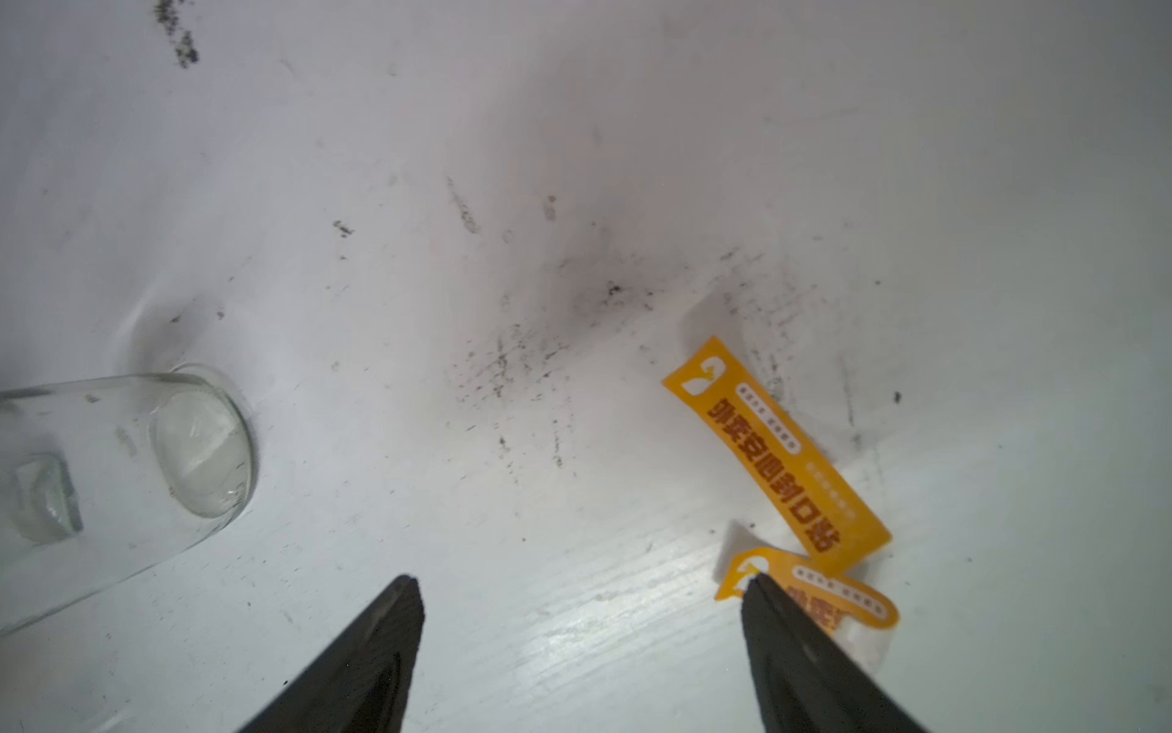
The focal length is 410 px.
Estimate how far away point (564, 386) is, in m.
0.147
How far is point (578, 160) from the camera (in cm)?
13.6
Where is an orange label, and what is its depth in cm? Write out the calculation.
Location: (840, 532)
Edges: (754, 479), (805, 435)
Size in pixels = √((805 - 754)² + (479 - 435)²) = 67 px
Real size ≈ 2.0 cm
Distance from the camera = focal length · real size / size in pixels = 410 · 2.0 / 67 = 12.2 cm
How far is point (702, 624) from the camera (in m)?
0.144
